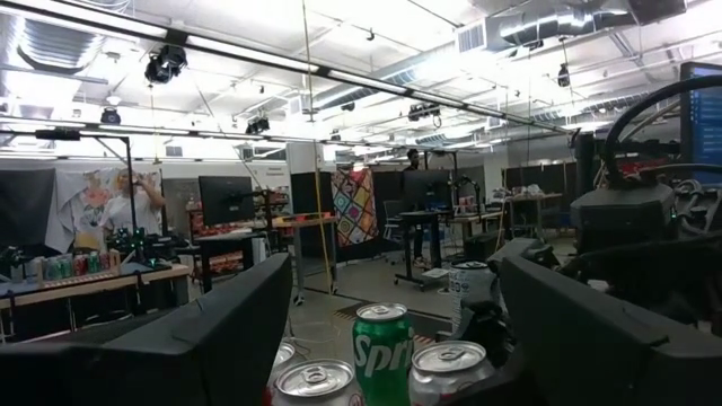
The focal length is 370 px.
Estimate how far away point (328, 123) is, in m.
5.478
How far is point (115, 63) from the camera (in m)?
3.789
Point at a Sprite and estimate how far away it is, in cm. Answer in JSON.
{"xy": [381, 326], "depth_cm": 36.5}
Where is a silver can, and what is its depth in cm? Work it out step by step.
Pixel: (452, 365)
Endpoints: (410, 386), (484, 349)
Size in the image = √((484 − 410)² + (386 − 349)²) = 83 px
Actual size ≈ 6.0 cm
Distance = focal length × actual size ÷ size in the image = 370 × 6.0 ÷ 83 = 26.7 cm
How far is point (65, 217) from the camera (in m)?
3.458
